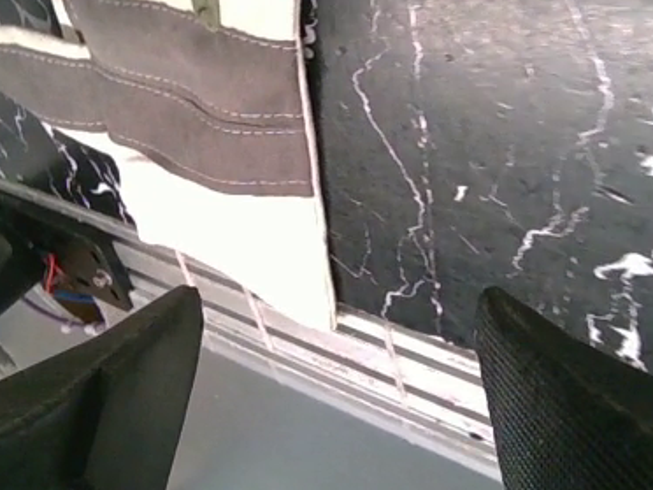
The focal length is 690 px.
Question: At what distance from the camera does point [416, 434] appear?
Answer: 38.0 centimetres.

Question: Compute the depth of point [274, 480] in camera coordinates.
Answer: The depth is 57.1 centimetres.

Question: What's the distance from my viewpoint to point [171, 174]?
Answer: It's 31.6 centimetres away.

Question: Is point [471, 85] more than 30 centimetres from where the picture was taken?
Answer: no

Question: what is distance between point [420, 338] and point [401, 455]
Answer: About 12.0 centimetres, straight-line.

Question: please estimate depth for point [183, 78]
Answer: Around 26.9 centimetres.

Question: From the camera, how far is point [420, 338]?
Answer: Close to 32.0 centimetres.

Question: Can you tell if point [401, 455] is more than 80 centimetres away from the camera?
Answer: no

